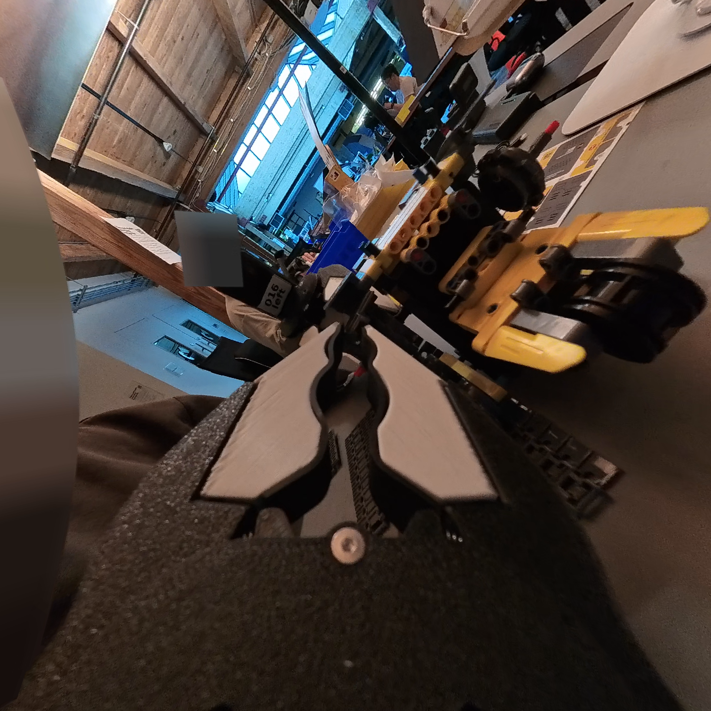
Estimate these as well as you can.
Say the depth of pixel (155, 394). Measure in m. Around 3.82 m.
Work out how far pixel (57, 64) is from the camera's viewpoint. Measure in m. Roughly 1.79 m from the viewpoint.
Between pixel (93, 193) and pixel (549, 21), which is further from where the shot was taken? It would be pixel (93, 193).
Report the depth value at pixel (558, 287). Measure in m. It's 0.12 m away.
From where this photo was taken, how far away is pixel (100, 241)? Measure in m. Somewhere near 1.78 m.
I'm checking: pixel (639, 443) further than 0.057 m from the camera? Return a boolean. true
Not the pixel distance, the real one: how far is pixel (57, 64) from pixel (558, 287)? Measure in m. Best guess: 3.04 m.
